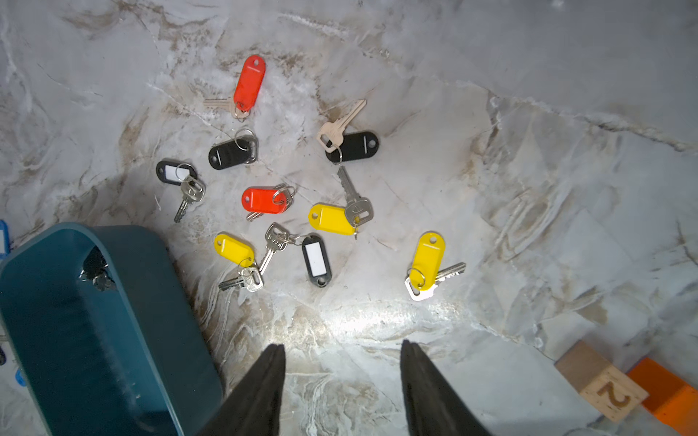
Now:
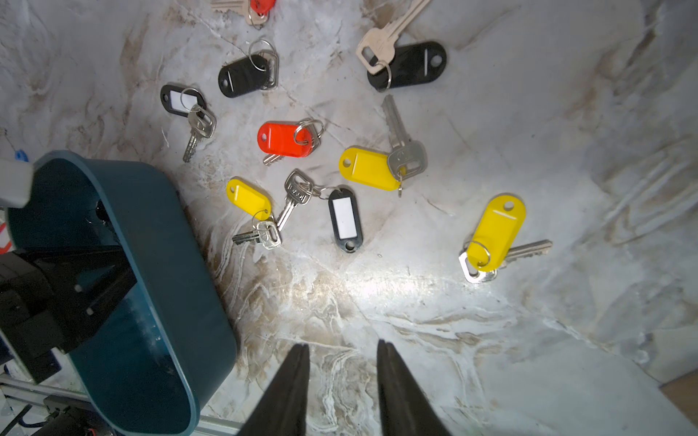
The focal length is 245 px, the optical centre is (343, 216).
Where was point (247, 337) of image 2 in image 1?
[233, 379]
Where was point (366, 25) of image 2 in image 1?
[322, 120]
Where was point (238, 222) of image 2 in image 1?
[224, 270]
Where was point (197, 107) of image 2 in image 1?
[190, 177]
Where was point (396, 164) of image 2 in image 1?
[351, 214]
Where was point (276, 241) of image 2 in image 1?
[259, 284]
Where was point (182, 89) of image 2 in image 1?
[177, 164]
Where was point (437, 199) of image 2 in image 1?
[384, 239]
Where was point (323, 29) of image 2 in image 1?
[291, 122]
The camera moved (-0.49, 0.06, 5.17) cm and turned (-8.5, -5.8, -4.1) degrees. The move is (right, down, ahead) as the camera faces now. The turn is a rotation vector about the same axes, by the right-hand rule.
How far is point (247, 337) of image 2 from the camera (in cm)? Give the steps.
Same point in image 1: (233, 379)
Lens distortion: small, but non-square pixels can throw off triangulation
Depth ≈ 25.6 cm
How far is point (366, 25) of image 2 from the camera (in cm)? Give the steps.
Same point in image 1: (322, 120)
Lens distortion: small, but non-square pixels can throw off triangulation
Depth ≈ 15.9 cm
